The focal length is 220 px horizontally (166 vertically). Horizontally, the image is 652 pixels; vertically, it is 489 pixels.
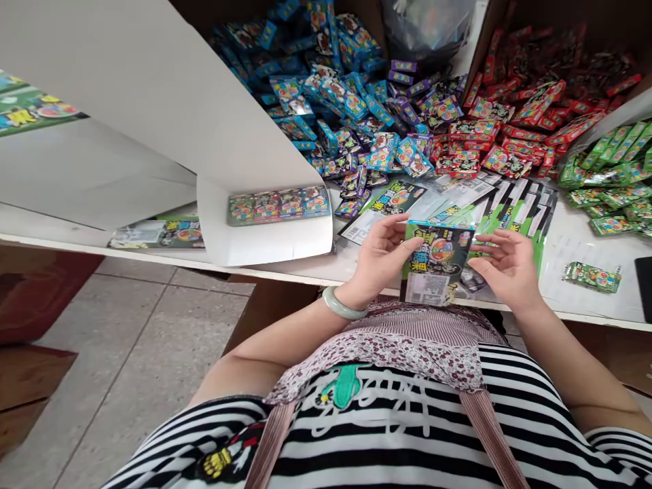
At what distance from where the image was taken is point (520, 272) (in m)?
0.19

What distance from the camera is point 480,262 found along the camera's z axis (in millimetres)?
205

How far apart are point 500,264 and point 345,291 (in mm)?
212

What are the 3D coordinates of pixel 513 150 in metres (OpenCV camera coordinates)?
(0.315, -0.226, 0.301)

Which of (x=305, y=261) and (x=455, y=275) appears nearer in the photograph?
(x=455, y=275)

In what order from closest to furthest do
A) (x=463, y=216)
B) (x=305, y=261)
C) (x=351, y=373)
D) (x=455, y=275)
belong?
(x=351, y=373)
(x=455, y=275)
(x=463, y=216)
(x=305, y=261)

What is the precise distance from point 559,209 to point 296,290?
690 millimetres

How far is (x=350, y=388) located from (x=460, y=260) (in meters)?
0.20

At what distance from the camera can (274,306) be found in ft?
2.25

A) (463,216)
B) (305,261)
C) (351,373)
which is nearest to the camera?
(351,373)

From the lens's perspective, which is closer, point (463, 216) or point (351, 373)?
point (351, 373)

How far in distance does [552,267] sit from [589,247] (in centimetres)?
9.0

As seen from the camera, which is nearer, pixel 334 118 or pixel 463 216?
pixel 463 216

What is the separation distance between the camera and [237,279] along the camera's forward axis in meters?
0.78

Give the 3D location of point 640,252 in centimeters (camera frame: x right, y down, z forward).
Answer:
(55.5, 1.8, 22.2)

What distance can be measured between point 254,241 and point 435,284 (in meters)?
0.35

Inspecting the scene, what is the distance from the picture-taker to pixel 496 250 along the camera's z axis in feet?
0.79

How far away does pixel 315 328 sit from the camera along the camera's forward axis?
29.9 centimetres

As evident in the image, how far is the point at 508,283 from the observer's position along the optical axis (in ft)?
0.62

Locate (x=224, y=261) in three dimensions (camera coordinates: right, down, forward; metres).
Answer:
(-0.166, 0.040, 0.490)

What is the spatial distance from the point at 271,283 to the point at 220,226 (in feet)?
0.92

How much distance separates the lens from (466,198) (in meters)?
0.33

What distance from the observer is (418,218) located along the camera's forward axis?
0.35 m
